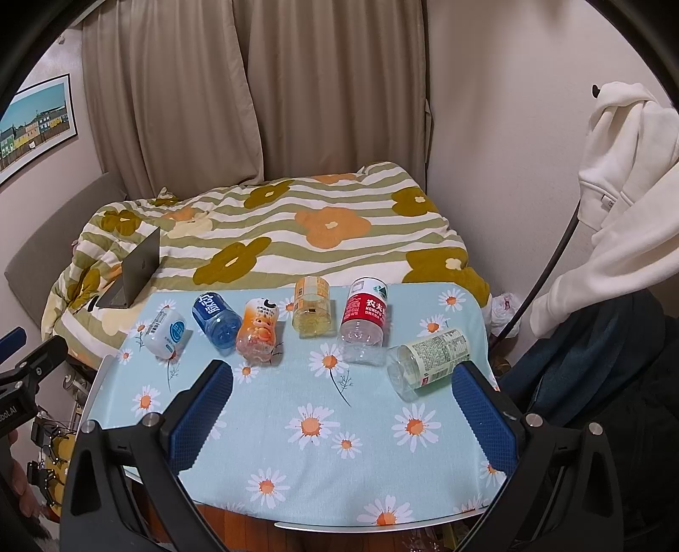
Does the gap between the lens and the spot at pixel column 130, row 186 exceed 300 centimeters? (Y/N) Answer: N
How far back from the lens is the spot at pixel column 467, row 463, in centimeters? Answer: Roughly 24.7 centimeters from the viewpoint.
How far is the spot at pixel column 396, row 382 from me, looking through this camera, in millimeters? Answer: Somewhere near 346 millimeters.
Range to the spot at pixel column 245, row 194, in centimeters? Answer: I'd say 130.0 centimeters.
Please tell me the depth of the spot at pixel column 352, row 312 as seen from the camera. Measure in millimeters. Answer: It's about 373 millimeters away.
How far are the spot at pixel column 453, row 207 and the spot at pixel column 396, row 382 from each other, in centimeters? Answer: I'd say 108.1 centimeters.
